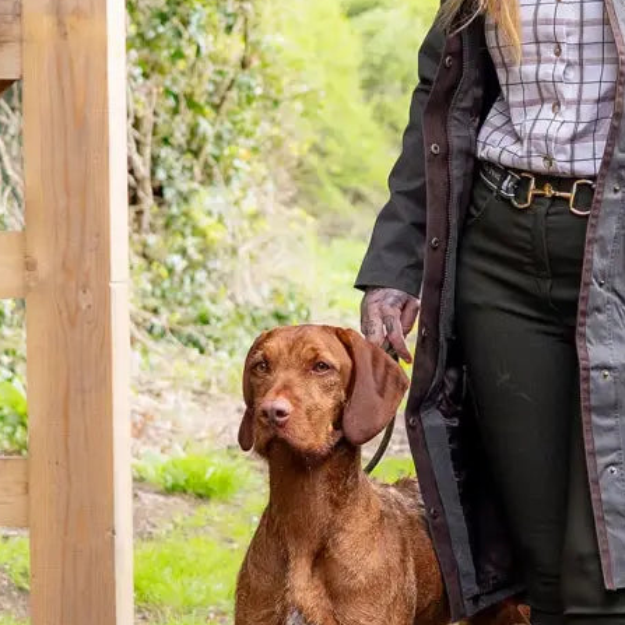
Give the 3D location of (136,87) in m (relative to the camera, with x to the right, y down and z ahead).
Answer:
(-1.01, -1.29, 9.83)

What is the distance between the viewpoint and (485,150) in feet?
9.86

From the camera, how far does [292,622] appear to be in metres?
3.00

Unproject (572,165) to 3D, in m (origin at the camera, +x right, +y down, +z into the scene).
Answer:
(0.44, -0.25, 2.87)

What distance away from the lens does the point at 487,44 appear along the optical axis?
3.05 m

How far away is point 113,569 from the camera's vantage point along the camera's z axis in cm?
289

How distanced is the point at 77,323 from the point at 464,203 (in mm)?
715

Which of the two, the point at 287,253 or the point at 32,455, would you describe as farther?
the point at 287,253

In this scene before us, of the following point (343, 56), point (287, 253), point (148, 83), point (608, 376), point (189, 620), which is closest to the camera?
point (608, 376)

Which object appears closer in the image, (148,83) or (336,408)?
(336,408)

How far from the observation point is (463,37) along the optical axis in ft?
10.0

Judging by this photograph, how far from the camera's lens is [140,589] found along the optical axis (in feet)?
18.8

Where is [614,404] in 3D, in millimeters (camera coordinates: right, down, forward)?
(497, 152, 2796)

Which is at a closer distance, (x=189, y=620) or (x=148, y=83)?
(x=189, y=620)

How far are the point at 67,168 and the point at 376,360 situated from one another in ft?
2.07

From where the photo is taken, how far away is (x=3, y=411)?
297 inches

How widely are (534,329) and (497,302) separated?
0.09 metres

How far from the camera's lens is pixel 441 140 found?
3.07m

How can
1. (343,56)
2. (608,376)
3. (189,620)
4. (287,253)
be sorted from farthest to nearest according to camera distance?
(343,56) > (287,253) > (189,620) > (608,376)

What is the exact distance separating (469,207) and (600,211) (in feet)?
1.11

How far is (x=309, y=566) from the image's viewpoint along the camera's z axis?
3.00 metres

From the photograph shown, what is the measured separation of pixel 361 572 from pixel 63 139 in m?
0.91

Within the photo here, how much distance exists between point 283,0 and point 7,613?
7.32 metres
